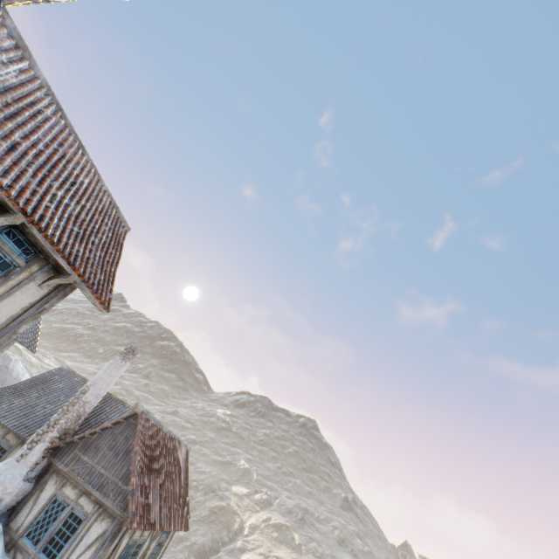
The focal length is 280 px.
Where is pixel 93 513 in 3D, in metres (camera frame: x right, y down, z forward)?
(-6.54, 8.23, 9.84)

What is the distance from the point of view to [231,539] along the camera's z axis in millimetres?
39062

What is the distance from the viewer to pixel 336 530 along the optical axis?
2263 inches

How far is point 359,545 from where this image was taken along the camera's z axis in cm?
5794

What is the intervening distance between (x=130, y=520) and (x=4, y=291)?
8.62 m

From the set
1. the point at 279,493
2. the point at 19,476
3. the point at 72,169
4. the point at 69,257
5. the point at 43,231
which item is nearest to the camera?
the point at 43,231

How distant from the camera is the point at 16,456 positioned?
10.5 metres

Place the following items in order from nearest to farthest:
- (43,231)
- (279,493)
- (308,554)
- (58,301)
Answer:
(43,231) < (58,301) < (308,554) < (279,493)

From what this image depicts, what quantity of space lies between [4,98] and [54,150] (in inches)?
53.6

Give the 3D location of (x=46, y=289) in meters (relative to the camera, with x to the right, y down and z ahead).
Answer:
(-5.27, 0.23, 6.33)

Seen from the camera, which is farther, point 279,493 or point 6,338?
point 279,493

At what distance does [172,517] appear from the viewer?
12.9 meters

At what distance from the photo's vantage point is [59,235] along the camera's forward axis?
20.2 feet

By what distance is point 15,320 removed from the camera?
591cm

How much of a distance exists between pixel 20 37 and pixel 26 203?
426cm

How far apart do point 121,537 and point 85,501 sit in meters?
1.87

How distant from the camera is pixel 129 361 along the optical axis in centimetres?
1362

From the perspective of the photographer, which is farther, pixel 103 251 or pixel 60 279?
pixel 103 251

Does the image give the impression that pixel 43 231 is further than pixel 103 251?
No

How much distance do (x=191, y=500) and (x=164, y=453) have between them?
39624 mm

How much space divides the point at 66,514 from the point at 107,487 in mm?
1441

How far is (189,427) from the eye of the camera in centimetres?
7044

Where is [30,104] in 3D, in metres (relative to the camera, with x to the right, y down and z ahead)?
(-5.58, -3.92, 6.26)
